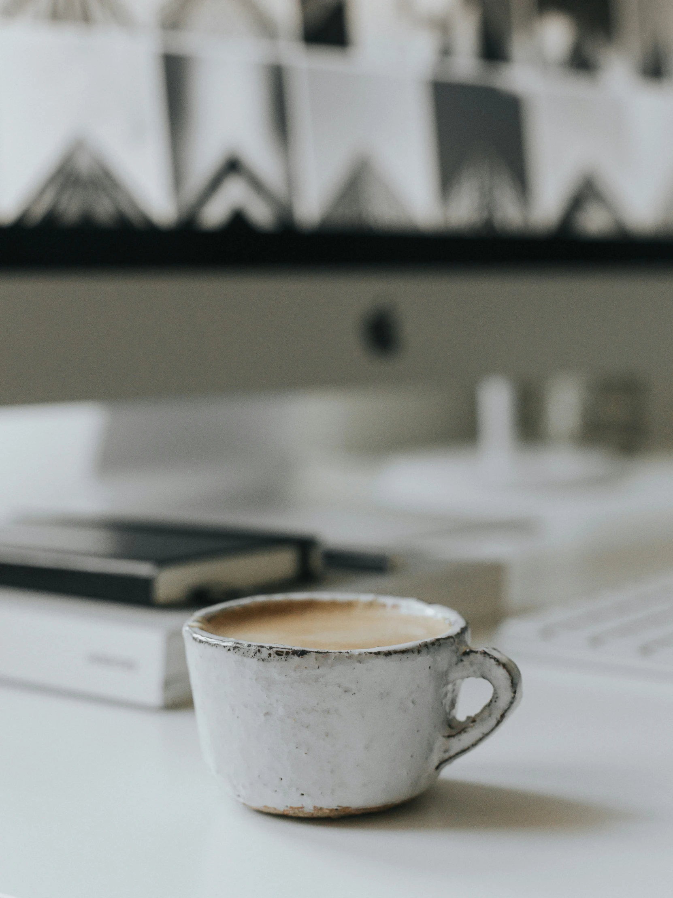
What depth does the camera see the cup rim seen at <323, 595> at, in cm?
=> ~56.0 cm
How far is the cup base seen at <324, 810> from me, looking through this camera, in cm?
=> ~49.5 cm
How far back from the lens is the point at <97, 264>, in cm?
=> ~76.1 cm
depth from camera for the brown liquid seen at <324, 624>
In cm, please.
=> ~54.3 cm
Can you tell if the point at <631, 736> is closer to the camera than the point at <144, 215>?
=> yes
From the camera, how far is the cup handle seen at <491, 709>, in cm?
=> ~51.0 cm
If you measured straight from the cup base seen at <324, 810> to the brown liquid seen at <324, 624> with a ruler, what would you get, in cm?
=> ~6.9 cm
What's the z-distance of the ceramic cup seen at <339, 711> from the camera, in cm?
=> ~49.0 cm
